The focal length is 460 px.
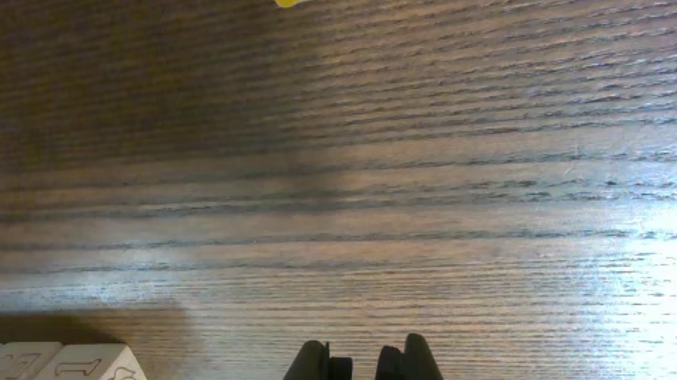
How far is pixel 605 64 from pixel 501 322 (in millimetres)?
72

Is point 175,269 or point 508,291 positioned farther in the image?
point 175,269

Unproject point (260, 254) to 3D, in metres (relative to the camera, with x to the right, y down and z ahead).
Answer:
(-0.023, 0.019, 0.136)

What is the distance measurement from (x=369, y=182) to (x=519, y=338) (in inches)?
2.48

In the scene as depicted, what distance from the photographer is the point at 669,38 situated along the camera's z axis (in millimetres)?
93

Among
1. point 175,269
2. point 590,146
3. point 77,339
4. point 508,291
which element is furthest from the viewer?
point 77,339

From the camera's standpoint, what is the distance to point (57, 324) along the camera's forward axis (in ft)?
0.56

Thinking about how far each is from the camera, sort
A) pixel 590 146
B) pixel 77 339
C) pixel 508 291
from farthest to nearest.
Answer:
pixel 77 339 → pixel 508 291 → pixel 590 146

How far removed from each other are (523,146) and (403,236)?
1.50 inches

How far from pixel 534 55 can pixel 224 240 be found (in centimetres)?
9.6

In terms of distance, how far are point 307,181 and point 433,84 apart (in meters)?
0.04

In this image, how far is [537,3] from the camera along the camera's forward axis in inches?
3.76

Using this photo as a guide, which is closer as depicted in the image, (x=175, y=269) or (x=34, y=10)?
(x=34, y=10)

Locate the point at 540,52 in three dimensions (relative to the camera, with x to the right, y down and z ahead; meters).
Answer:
(0.043, -0.029, 0.099)

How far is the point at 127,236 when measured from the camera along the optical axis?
0.472 feet

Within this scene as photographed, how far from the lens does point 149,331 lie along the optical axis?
0.529 feet

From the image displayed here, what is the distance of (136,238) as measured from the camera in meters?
0.14

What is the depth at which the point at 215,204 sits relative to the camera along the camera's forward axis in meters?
0.13

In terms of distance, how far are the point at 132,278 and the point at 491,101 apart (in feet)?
0.41

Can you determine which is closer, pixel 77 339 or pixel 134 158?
pixel 134 158

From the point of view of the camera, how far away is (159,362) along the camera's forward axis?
168mm

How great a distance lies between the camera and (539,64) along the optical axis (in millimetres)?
100

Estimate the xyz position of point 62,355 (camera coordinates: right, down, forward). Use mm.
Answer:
(-103, 62, 168)
